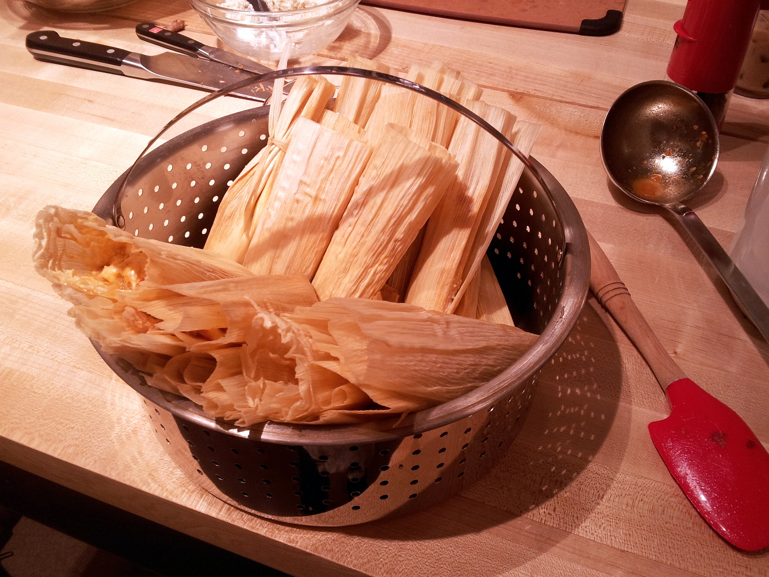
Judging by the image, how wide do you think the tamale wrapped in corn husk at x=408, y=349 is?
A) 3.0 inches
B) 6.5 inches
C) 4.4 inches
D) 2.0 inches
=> D)
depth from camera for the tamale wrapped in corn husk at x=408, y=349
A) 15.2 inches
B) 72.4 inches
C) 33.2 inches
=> A)
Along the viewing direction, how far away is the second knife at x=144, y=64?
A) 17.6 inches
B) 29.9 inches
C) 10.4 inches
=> B)
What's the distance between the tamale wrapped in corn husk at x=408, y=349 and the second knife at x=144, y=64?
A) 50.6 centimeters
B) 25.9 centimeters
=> A)
